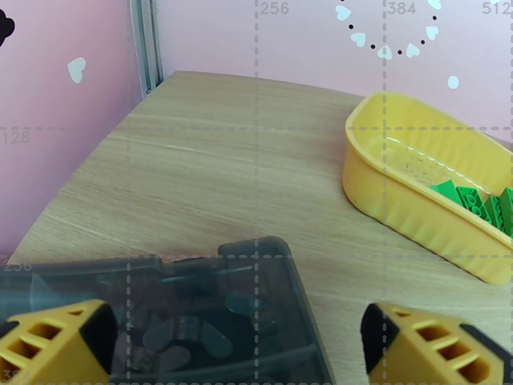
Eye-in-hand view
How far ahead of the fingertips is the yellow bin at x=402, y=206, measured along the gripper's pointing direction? 110 millimetres along the approach axis.
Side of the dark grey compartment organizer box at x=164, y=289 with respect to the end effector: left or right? Hmm, left.
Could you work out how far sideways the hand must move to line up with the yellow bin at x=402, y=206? For the yellow bin at x=402, y=206: 128 millimetres to the right.
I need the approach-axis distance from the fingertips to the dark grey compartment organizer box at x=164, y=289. Estimated 36 millimetres.
